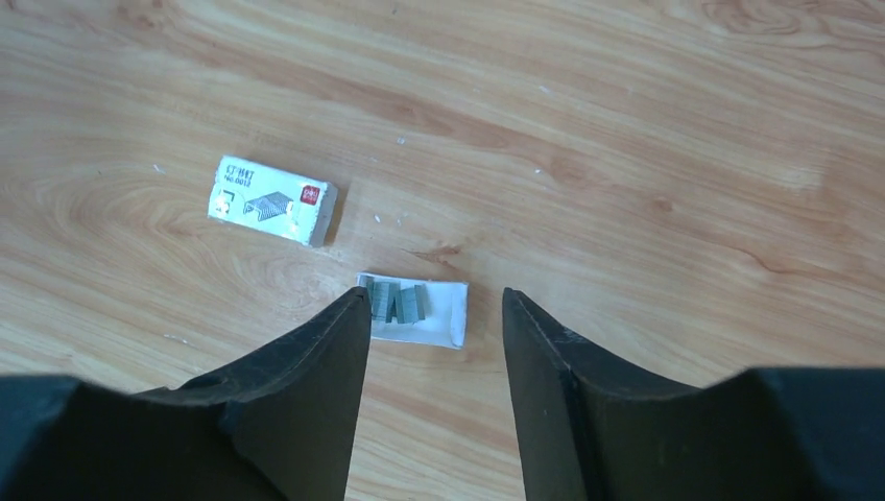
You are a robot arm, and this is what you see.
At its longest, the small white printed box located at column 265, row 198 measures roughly 5.6 centimeters.
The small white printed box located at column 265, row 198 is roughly 2.9 centimeters across.
